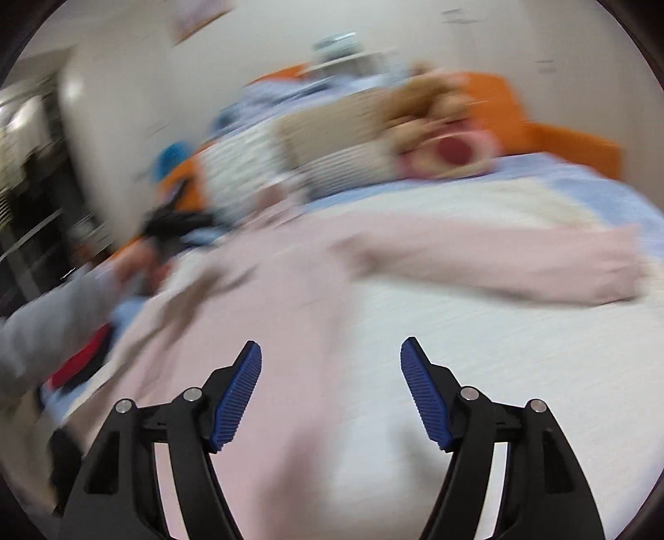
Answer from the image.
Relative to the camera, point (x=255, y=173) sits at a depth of 88.5cm.
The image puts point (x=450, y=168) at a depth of 70.0cm.
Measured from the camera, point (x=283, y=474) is 16.8cm away.
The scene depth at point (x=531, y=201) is 41.8cm.
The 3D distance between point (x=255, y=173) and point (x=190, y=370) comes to 77.8cm.
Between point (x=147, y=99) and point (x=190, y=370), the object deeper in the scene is point (x=147, y=99).
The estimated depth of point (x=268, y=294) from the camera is 42.5cm.
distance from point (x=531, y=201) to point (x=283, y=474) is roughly 63.9cm
